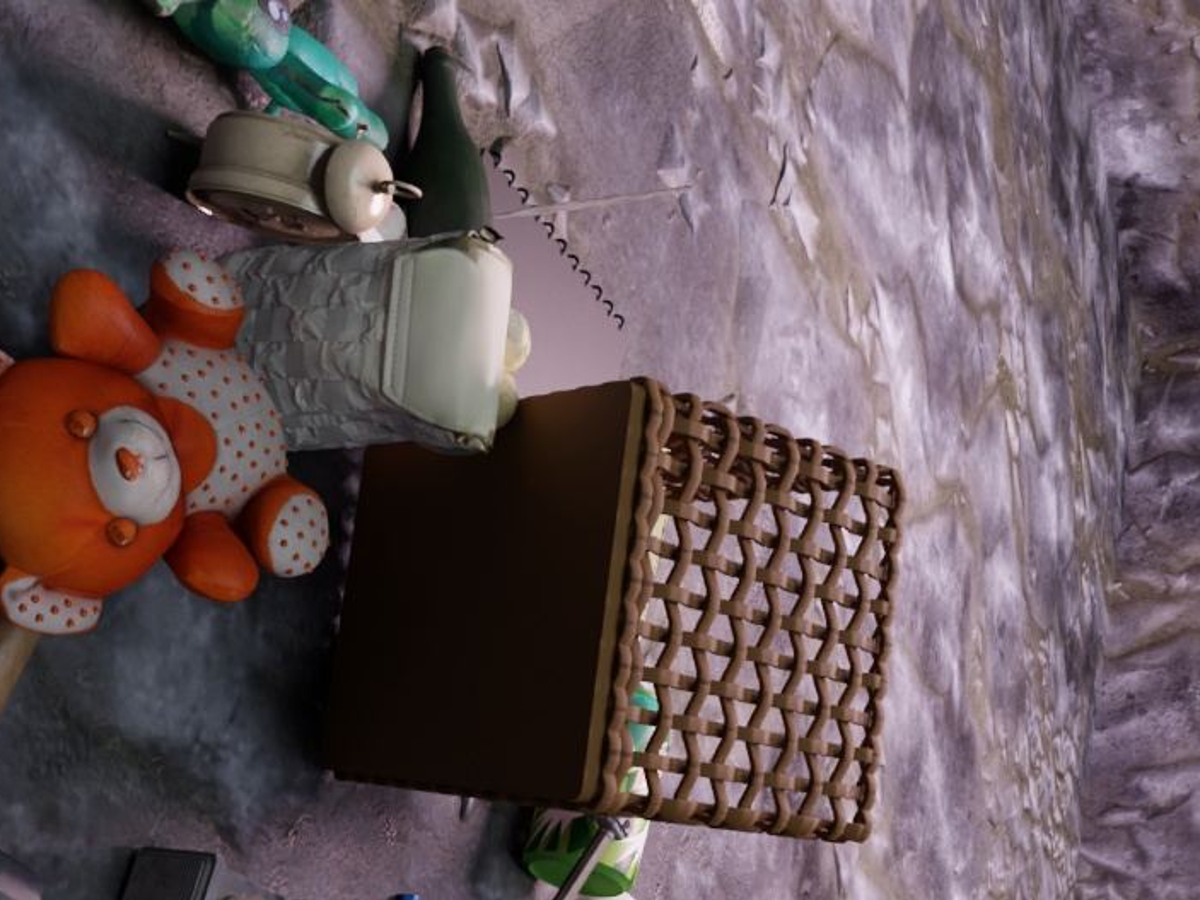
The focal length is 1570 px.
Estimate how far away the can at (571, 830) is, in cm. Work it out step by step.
Edges: (650, 683), (581, 896)
Real size ~ 16.5 cm
Size in pixels = sqrt((650 - 581)**2 + (896 - 683)**2) = 224 px
Depth = focal length * real size / size in pixels = 1570 * 16.5 / 224 = 115.6 cm
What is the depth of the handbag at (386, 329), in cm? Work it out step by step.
Edges: (237, 337), (512, 337)
Real size ~ 14.6 cm
Size in pixels = 512 - 237 = 275 px
Depth = focal length * real size / size in pixels = 1570 * 14.6 / 275 = 83.4 cm
